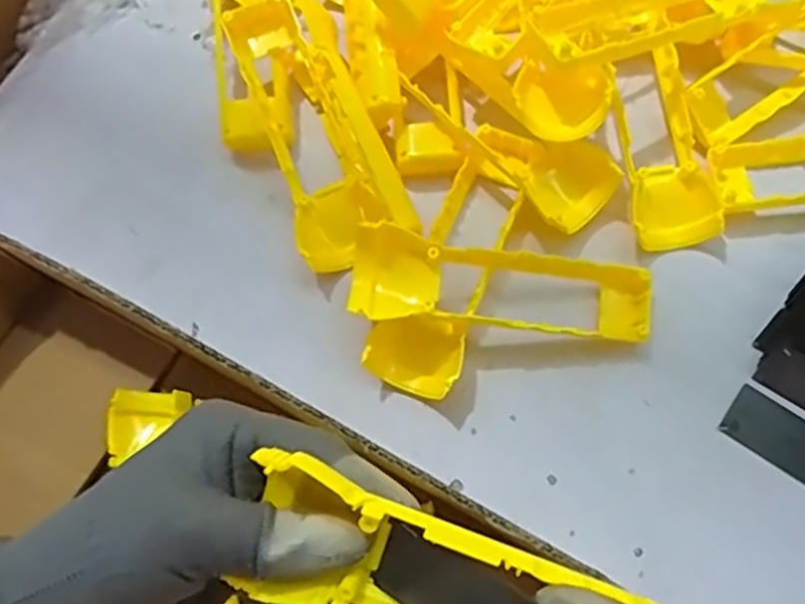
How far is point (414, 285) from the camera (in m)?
0.361
